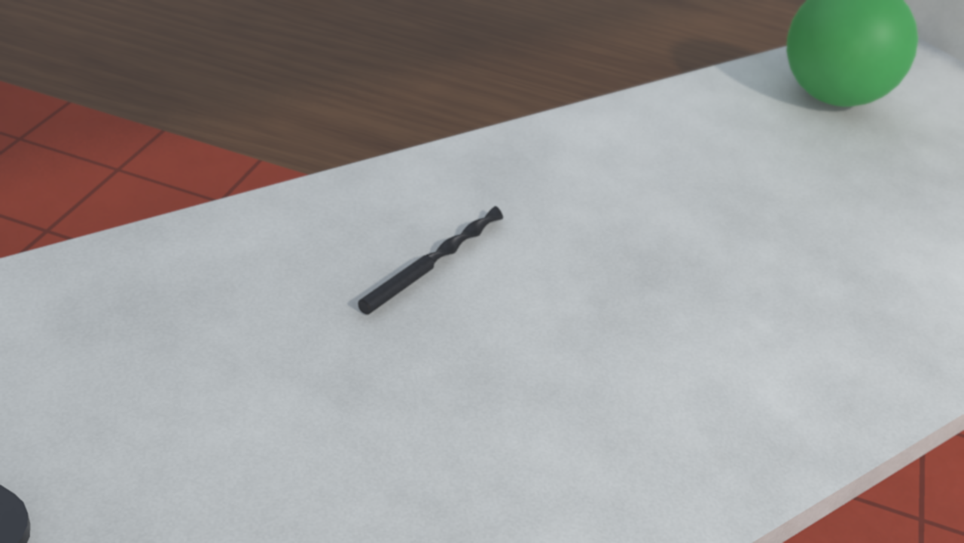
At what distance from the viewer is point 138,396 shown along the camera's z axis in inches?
9.32

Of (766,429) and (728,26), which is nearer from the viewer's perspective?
(766,429)

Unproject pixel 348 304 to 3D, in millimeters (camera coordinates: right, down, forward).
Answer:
(-33, 8, 269)

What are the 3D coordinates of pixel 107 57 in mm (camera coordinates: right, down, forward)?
(-126, -72, 364)

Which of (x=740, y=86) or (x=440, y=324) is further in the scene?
(x=740, y=86)

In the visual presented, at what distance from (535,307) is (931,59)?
0.774 ft

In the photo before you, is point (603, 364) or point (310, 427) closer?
point (310, 427)

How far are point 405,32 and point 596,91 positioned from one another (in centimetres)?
7.6

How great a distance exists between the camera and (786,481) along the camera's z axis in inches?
9.48

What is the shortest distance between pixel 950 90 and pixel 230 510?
31.3 cm

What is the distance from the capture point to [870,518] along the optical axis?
0.25 meters

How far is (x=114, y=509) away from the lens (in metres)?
0.21

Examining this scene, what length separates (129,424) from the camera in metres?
0.23

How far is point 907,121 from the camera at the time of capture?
37.9cm

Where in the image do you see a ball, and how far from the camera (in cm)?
[851, 49], 35.3 cm

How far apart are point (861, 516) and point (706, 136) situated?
0.15m

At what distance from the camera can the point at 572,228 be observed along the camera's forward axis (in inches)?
12.02

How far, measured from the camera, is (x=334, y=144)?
340mm
